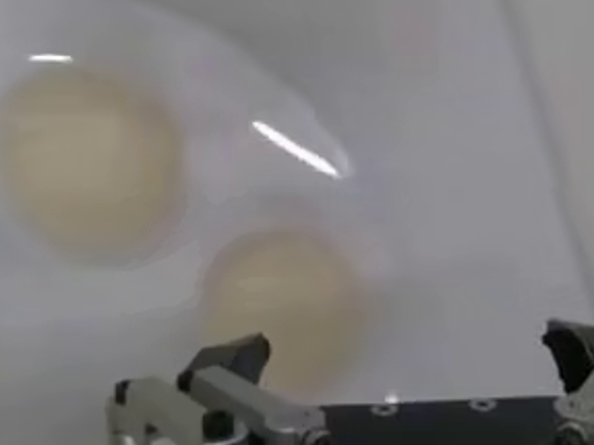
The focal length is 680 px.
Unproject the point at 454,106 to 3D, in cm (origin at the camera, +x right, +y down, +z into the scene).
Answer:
(11.5, -8.4, 48.4)

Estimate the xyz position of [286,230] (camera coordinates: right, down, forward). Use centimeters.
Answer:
(-0.5, 0.4, 37.8)

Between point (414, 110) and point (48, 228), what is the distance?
0.827ft

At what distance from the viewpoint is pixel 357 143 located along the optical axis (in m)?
0.426

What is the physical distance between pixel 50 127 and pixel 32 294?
7.7 centimetres

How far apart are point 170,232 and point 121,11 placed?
4.42 inches

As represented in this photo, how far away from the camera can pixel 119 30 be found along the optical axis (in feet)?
1.128

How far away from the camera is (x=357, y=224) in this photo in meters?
0.404

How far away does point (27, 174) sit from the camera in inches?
12.48

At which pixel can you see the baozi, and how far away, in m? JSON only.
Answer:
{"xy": [92, 160], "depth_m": 0.333}

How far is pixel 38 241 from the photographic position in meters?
0.313

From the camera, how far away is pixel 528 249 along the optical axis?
0.482 meters

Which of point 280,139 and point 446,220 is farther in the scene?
point 446,220

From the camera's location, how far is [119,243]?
1.085 feet

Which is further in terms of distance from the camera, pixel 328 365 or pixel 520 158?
pixel 520 158

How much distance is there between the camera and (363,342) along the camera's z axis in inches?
15.20

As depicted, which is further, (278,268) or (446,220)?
(446,220)

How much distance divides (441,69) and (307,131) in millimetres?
150
